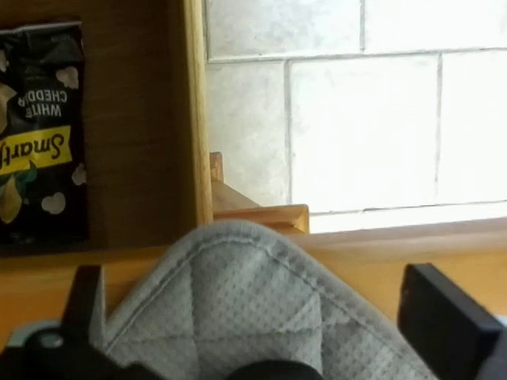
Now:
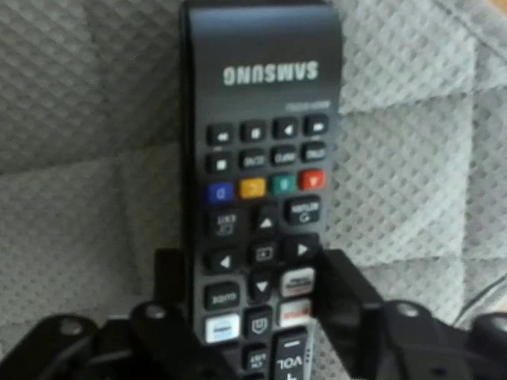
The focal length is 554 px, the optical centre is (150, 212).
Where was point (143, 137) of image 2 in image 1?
out of view
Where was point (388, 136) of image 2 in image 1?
out of view
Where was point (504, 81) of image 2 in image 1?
out of view
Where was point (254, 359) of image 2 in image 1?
out of view
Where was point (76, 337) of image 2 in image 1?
on the gripper
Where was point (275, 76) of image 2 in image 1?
out of view
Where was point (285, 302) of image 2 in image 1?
out of view
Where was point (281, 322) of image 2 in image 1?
out of view
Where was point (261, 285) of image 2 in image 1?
out of view
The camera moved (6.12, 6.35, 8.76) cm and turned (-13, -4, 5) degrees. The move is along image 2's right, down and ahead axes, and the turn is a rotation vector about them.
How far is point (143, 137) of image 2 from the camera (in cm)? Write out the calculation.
In image 1: out of view, so can't triangulate
Estimated depth: about 16.9 cm
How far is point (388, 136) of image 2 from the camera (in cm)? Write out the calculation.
In image 1: out of view, so can't triangulate
Estimated depth: about 17.0 cm
